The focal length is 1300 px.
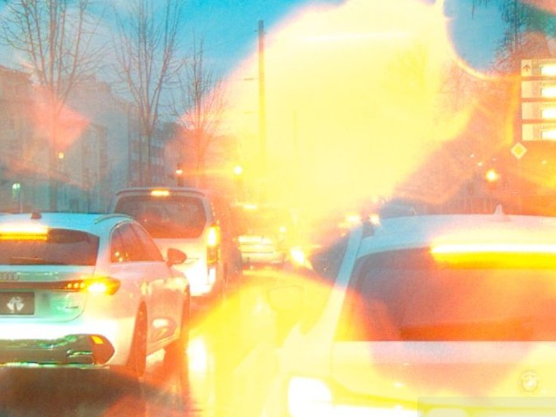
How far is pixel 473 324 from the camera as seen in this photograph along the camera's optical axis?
13.9 feet

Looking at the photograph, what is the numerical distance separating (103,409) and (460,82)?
26.2 m

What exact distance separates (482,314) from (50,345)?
22.6ft

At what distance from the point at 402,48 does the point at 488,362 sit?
32.1m

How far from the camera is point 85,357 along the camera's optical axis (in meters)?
10.7

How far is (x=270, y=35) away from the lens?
61.1 metres

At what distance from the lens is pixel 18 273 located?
1063cm

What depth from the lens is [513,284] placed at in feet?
13.9

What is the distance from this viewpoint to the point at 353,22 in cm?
3570

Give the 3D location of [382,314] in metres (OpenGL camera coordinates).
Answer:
(0.35, -0.34, -4.36)

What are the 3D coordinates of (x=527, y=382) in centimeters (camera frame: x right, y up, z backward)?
(81, -54, -417)

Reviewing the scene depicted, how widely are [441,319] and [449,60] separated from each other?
32142 millimetres

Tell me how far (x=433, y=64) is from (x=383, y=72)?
4.65 ft

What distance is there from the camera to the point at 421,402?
4191 millimetres

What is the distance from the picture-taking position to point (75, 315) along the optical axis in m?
10.7

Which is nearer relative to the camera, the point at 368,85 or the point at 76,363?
the point at 76,363

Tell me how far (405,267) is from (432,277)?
0.16 meters

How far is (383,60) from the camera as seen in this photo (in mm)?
35891

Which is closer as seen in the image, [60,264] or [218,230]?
[60,264]

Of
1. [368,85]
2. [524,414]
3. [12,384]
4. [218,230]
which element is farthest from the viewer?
[368,85]

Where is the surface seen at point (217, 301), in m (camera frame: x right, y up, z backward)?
(-0.85, -1.26, -18.77)

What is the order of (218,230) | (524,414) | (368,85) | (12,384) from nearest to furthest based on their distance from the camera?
(524,414) → (12,384) → (218,230) → (368,85)

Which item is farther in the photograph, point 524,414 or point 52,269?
point 52,269
